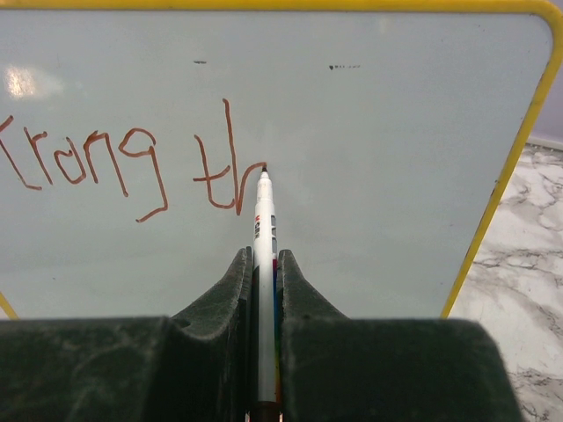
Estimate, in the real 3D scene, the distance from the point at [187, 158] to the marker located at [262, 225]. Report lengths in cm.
roughly 7.1 centimeters
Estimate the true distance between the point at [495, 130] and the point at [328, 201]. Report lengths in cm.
roughly 10.0 centimeters
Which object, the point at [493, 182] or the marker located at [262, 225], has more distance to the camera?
the point at [493, 182]
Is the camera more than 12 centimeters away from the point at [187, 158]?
yes
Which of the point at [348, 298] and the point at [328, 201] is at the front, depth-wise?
the point at [328, 201]
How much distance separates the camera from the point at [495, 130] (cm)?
roughly 18.7 centimeters
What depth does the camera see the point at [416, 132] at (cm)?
roughly 18.9 centimeters
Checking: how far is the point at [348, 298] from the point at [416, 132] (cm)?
roughly 13.8 centimeters
